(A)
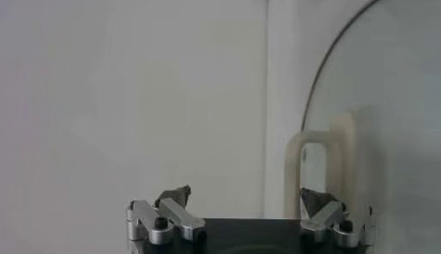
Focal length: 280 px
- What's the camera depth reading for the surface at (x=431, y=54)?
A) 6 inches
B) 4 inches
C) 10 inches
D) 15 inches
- A
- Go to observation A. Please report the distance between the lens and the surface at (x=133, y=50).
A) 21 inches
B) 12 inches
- A
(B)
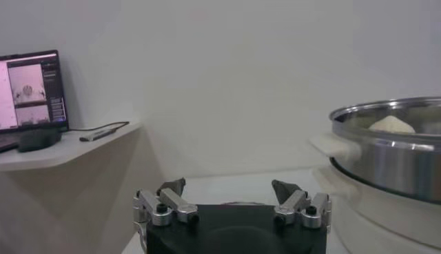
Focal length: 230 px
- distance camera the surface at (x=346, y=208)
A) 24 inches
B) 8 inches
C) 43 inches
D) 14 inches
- D
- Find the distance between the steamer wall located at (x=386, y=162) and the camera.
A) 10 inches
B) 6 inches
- A
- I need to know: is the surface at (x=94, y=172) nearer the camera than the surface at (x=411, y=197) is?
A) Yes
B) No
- B
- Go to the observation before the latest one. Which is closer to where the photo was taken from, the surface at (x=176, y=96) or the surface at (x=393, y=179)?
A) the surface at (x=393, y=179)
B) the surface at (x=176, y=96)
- A
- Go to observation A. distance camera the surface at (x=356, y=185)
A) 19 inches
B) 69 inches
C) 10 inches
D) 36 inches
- C
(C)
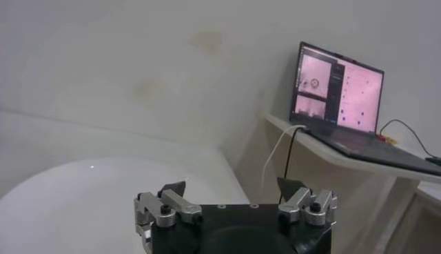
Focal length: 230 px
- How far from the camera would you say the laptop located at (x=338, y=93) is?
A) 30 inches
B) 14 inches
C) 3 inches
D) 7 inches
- A
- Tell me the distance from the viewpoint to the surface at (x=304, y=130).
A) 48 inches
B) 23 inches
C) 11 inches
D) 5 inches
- B
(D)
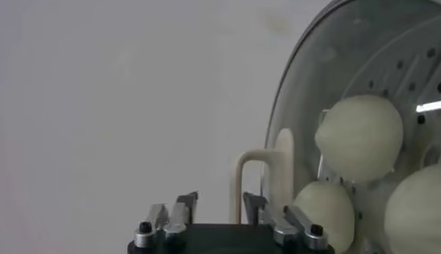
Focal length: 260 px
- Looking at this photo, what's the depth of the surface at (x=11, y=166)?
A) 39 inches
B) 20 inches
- B
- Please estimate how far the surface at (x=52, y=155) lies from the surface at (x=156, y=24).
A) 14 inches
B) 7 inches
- A
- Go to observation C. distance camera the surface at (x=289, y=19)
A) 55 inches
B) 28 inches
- B
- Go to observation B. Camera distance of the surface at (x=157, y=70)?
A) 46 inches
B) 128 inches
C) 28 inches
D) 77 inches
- C
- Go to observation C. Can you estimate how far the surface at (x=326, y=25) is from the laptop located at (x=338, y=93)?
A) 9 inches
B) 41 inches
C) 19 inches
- A
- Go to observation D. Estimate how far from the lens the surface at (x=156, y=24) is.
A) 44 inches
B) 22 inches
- B
